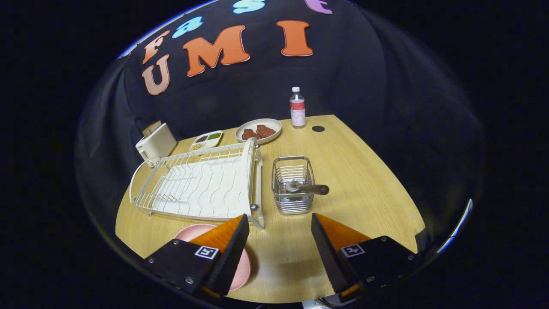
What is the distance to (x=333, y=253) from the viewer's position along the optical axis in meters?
0.065

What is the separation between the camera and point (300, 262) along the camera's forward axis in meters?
0.188

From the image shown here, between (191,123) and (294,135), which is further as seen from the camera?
(191,123)

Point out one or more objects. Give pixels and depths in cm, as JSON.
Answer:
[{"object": "worktop", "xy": [364, 180], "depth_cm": 31.5}, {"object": "basket", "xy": [293, 184], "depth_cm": 28.6}, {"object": "plate", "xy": [191, 233], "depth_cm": 22.5}]

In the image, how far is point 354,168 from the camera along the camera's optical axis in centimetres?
35.4

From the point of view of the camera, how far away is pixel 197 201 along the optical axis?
326 millimetres

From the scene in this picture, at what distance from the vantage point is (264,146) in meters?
0.496

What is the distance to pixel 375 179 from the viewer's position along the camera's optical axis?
30.9 centimetres

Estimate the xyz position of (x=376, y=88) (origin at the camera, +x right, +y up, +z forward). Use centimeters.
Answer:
(54.3, 45.6, 52.9)

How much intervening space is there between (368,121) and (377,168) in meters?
0.528

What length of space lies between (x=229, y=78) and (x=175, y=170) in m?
0.531

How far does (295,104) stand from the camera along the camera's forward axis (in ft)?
1.596

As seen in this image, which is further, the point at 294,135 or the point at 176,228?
the point at 294,135

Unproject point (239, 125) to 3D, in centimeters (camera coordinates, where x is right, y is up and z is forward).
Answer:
(-21.5, 22.3, 73.6)

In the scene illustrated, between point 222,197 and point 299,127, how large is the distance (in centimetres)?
41.6

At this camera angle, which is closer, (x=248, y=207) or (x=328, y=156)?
(x=248, y=207)

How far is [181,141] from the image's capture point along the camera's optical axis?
67.0cm

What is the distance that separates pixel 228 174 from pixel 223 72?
0.558 meters
